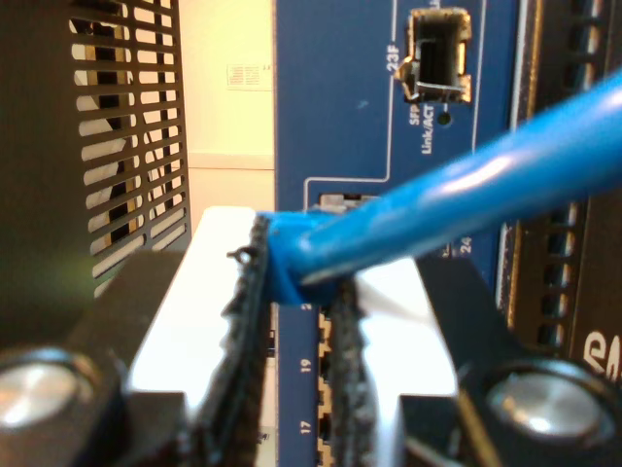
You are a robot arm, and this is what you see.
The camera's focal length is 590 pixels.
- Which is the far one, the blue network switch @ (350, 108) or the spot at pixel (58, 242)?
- The spot at pixel (58, 242)
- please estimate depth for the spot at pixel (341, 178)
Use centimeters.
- 11.5 cm
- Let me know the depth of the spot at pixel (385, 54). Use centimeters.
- 10.8 cm
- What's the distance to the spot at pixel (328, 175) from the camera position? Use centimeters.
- 11.5 cm
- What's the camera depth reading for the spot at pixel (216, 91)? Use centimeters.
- 299.5 cm
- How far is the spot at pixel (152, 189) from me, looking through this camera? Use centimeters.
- 45.2 cm
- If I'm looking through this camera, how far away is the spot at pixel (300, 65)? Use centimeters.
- 11.0 cm
